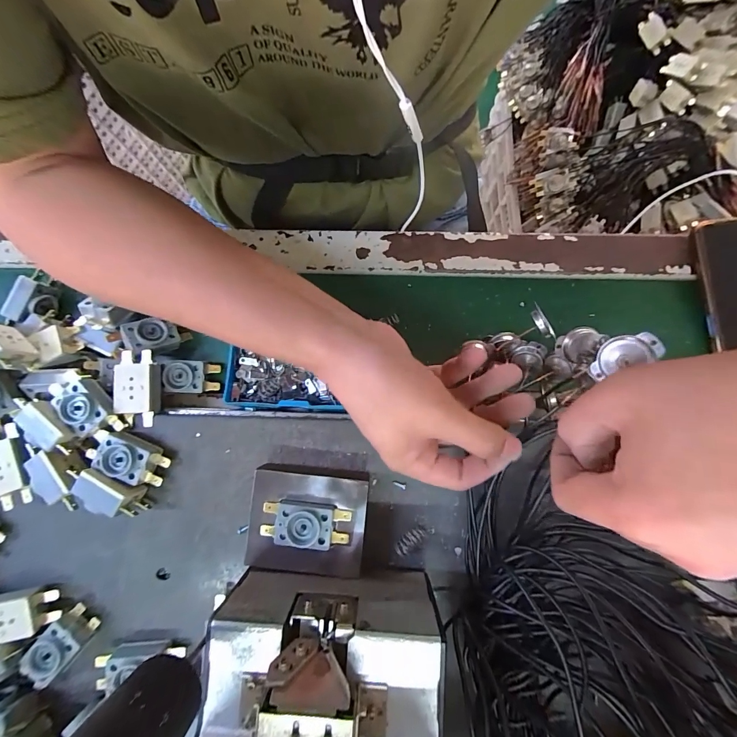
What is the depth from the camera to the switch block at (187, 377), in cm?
31.1
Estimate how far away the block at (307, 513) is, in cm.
26.1
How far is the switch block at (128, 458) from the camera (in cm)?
27.3
